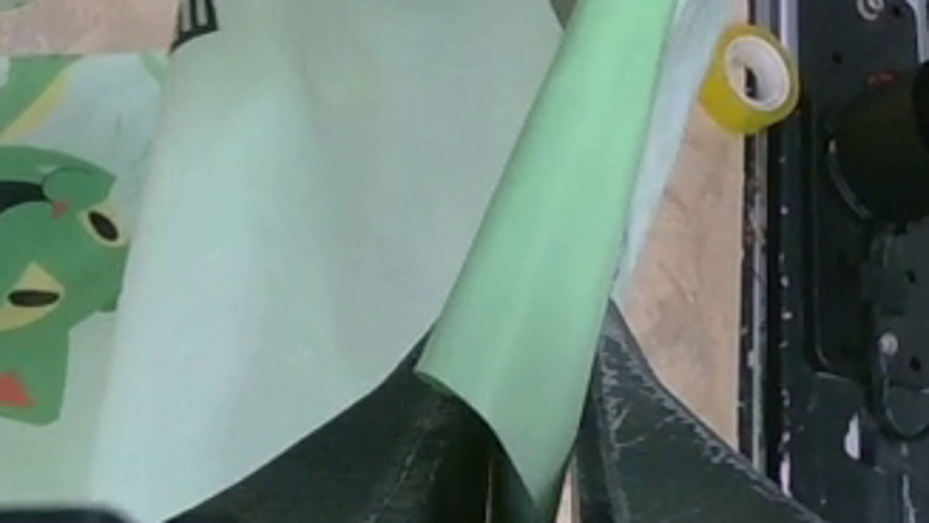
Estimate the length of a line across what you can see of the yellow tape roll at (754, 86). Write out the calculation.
Real size ~ 4.7 cm
Edges: (736, 133), (769, 35)
Apparent size = sqrt((769 - 736)**2 + (133 - 35)**2) = 103 px
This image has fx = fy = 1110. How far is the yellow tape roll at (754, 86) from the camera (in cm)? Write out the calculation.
Distance from the camera = focal length * real size / apparent size = 1110 * 4.7 / 103 = 50.7 cm
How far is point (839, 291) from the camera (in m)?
0.49
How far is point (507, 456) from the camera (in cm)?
10.6
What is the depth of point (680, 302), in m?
0.45
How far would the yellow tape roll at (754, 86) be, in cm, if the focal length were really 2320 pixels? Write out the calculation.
Distance from the camera = focal length * real size / apparent size = 2320 * 4.7 / 103 = 105.9 cm
